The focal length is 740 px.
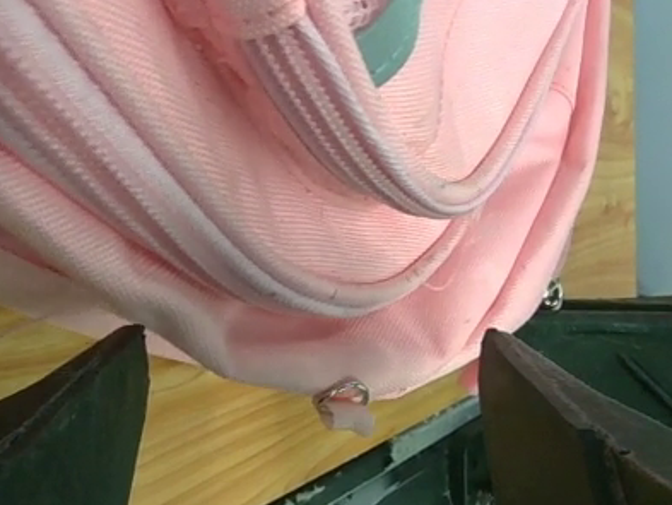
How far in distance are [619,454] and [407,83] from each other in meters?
0.074

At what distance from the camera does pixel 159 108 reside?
0.095 m

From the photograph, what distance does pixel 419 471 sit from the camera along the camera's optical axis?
0.336 meters

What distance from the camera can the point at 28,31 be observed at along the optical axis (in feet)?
0.258

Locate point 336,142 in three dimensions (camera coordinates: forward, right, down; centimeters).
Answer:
(11.5, 0.0, -1.7)

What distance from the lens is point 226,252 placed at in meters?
0.113

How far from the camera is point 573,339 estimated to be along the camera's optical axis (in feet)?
0.706

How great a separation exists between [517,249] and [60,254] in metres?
0.138

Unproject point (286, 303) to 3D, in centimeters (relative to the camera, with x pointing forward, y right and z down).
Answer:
(12.9, -0.9, 0.9)

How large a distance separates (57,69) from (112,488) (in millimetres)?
74

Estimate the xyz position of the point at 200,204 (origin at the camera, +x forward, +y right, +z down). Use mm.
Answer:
(107, -20, -7)

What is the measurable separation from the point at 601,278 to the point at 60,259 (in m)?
0.508

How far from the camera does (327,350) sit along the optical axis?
14.6cm

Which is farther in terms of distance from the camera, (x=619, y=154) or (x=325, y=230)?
(x=619, y=154)

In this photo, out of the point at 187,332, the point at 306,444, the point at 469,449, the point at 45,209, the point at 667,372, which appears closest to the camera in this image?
the point at 45,209

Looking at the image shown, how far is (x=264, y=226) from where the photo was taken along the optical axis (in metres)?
0.118

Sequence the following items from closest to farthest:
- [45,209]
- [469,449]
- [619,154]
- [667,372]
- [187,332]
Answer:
[45,209], [187,332], [667,372], [469,449], [619,154]

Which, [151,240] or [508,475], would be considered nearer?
[151,240]

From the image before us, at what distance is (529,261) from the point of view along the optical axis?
0.209 meters

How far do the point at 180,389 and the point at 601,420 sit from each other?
0.491 feet

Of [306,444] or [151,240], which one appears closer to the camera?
[151,240]

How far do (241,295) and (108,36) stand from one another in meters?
0.051

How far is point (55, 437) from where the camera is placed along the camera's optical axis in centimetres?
9.6
